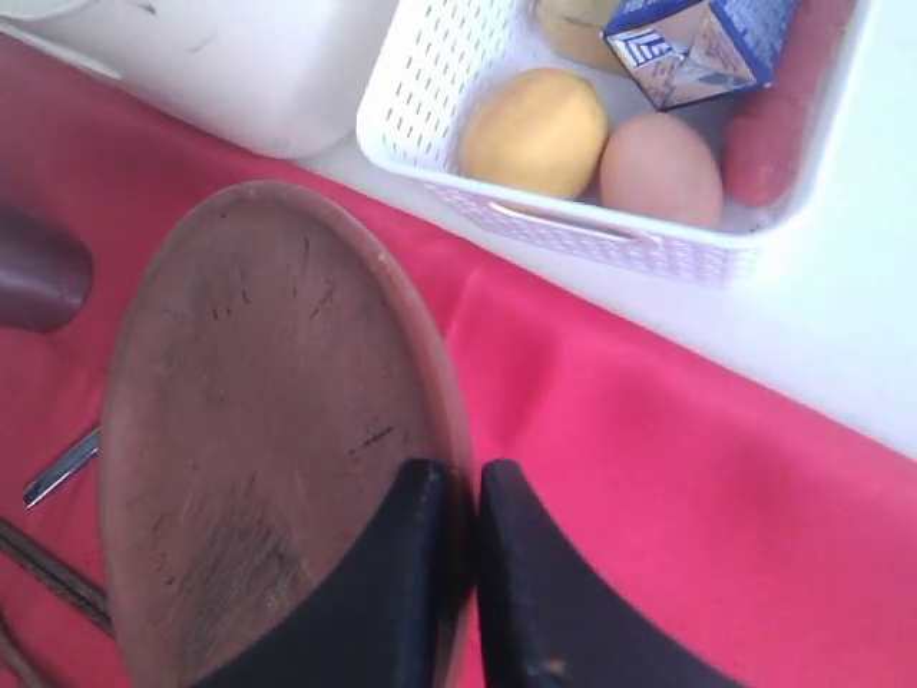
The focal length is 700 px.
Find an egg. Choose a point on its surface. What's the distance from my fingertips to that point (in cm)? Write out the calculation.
Where the fingertips would meet: at (464, 513), depth ≈ 12.0 cm
Egg: at (661, 171), depth ≈ 24.8 cm
Ahead = object depth - fingertip depth = 24.8 - 12.0 = 12.8 cm
Right of the fingertips ≈ 7.1 cm
Down from the fingertips ≈ -8.4 cm
Total distance = sqrt(ahead^2 + right^2 + down^2) = sqrt(12.8^2 + 7.1^2 + (-8.4)^2) = 16.9 cm
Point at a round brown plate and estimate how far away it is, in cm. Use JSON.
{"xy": [281, 373], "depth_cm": 15.2}
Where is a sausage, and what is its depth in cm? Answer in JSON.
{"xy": [768, 125], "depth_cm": 24.4}
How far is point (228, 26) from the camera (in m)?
0.252
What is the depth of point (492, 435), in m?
0.286
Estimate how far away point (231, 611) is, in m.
0.157
